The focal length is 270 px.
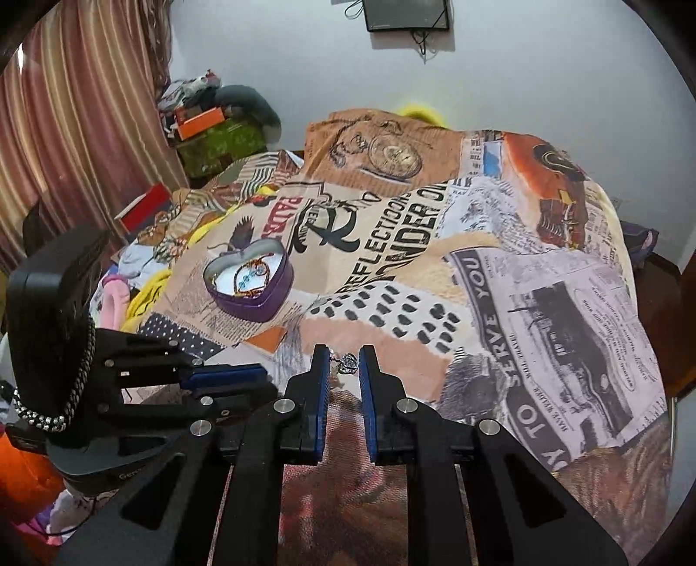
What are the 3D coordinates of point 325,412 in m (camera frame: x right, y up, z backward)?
(-0.005, -0.041, -0.082)

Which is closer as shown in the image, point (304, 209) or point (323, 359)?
point (323, 359)

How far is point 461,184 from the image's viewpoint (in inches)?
15.14

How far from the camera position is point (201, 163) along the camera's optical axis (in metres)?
1.429

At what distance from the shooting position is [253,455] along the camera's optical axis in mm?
57

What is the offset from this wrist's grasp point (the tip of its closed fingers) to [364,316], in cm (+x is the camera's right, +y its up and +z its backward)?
(1.8, 1.5, -7.2)

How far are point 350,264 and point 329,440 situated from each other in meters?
0.197

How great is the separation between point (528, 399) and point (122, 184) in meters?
2.028

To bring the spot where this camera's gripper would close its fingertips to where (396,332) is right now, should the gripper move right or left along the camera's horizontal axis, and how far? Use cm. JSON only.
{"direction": "right", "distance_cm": 4.0}

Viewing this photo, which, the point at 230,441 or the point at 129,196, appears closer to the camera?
the point at 230,441

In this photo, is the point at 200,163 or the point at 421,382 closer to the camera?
the point at 421,382

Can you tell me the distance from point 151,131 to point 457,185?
1.887 meters

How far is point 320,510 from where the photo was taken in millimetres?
99

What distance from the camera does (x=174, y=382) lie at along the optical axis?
5.75 inches

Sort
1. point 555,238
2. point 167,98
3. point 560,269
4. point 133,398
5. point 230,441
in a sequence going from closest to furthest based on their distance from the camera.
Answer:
point 230,441
point 133,398
point 560,269
point 555,238
point 167,98

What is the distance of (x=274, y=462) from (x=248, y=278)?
0.810 ft

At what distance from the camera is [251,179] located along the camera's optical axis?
40.17 inches

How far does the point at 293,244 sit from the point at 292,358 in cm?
18.7

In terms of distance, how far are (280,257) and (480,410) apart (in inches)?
9.68

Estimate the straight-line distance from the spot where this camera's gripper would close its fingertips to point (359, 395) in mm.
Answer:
47

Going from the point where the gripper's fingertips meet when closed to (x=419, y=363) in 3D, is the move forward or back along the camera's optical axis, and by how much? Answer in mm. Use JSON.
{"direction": "forward", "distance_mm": 40}

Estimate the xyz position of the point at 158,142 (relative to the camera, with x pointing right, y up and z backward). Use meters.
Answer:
(-1.210, 0.971, -1.296)

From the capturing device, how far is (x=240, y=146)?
143.9 centimetres

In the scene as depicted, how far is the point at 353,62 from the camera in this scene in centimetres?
103.9

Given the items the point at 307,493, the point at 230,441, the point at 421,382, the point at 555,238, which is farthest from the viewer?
the point at 555,238

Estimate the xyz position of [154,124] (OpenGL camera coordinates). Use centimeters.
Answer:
(-123.2, 108.9, -122.5)

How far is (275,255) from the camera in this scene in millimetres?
302
